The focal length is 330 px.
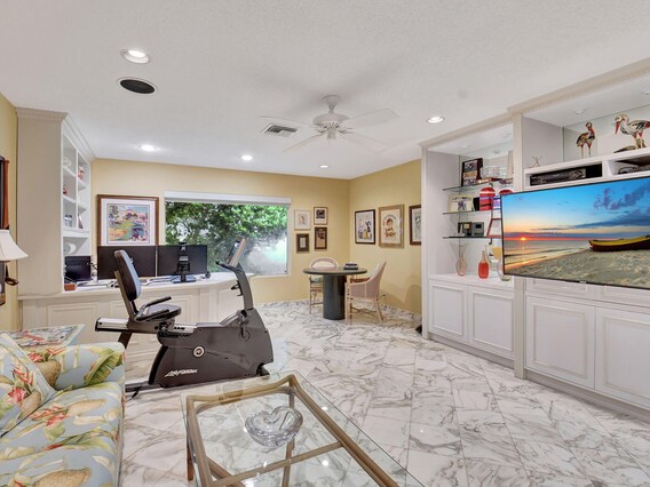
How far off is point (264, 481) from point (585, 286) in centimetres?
269

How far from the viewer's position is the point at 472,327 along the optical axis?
361cm

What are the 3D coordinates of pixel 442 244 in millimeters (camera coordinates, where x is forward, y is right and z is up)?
(4269, 1493, -8)

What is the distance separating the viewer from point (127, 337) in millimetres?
2945

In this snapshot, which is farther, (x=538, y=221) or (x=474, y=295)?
(x=474, y=295)

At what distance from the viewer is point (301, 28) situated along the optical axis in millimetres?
1860

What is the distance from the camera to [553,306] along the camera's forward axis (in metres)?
2.82

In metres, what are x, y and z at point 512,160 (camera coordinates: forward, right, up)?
(3.35, 1.86, 0.83)

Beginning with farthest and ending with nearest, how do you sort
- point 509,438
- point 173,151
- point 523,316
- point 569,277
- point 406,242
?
point 406,242, point 173,151, point 523,316, point 569,277, point 509,438

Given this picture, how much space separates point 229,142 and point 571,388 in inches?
165

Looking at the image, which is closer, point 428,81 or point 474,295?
point 428,81

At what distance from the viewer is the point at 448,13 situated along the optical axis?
68.5 inches

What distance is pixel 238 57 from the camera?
2155 mm

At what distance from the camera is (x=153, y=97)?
274 centimetres

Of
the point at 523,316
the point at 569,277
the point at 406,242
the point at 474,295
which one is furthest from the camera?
the point at 406,242

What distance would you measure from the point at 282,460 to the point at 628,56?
10.3ft

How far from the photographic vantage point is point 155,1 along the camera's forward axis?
1632 millimetres

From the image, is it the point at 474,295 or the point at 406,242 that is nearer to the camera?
the point at 474,295

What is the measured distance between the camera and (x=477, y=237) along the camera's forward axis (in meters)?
3.89

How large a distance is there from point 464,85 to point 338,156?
7.75ft

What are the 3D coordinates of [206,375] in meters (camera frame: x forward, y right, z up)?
(2.96, -1.06, -1.18)

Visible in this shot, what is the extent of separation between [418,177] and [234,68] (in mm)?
3547

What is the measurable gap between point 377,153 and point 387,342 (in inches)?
99.0
